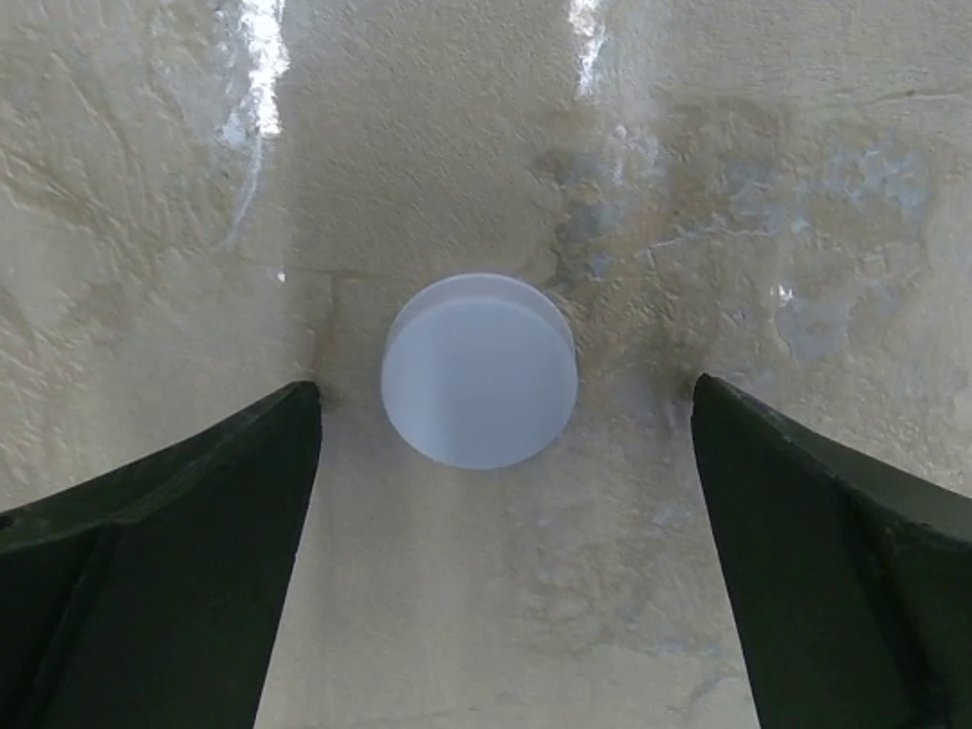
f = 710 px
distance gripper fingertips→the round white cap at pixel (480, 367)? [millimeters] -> 15 mm.
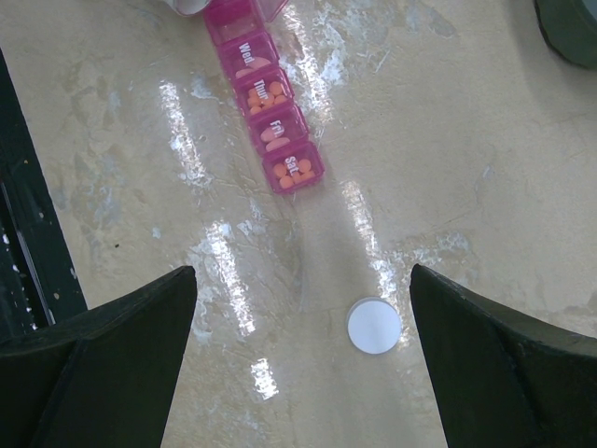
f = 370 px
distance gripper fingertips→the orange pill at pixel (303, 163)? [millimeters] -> 127 mm.
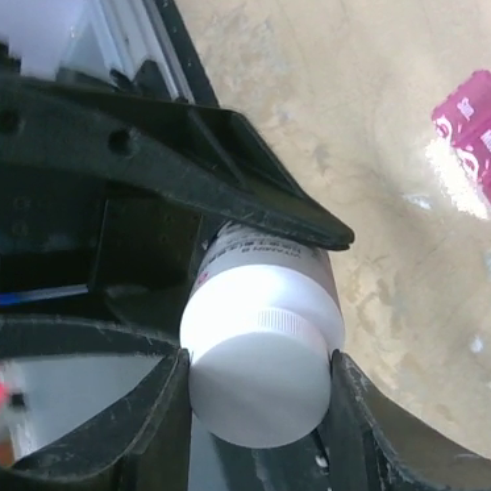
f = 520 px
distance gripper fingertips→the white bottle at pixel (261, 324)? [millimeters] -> 19 mm.
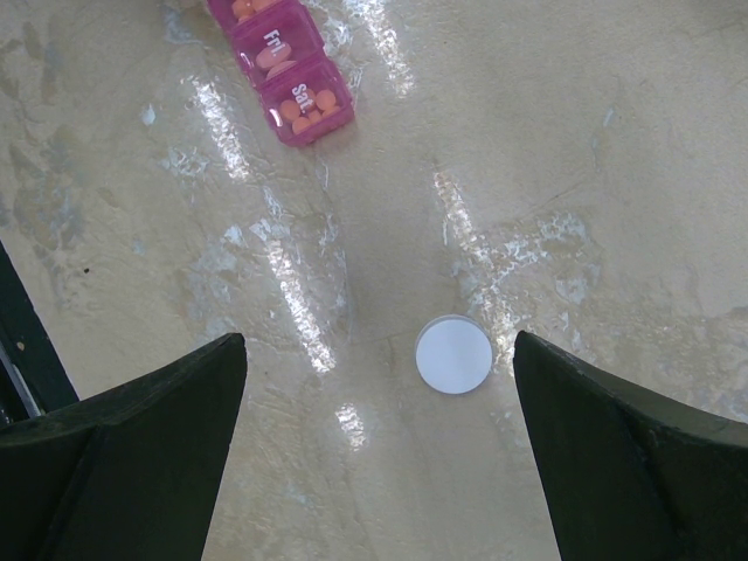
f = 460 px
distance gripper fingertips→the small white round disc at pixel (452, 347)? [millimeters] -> 91 mm.
